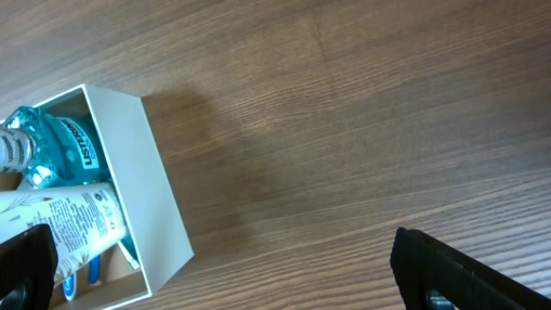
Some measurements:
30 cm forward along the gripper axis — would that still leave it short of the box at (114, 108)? no
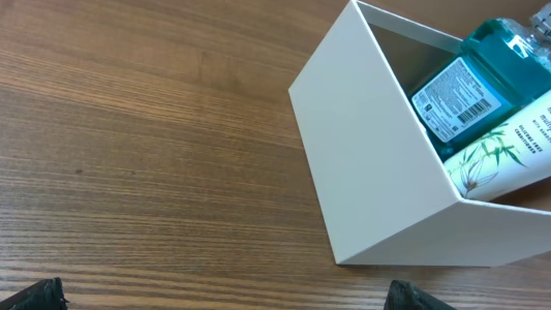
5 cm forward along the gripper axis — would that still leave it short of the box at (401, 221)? yes
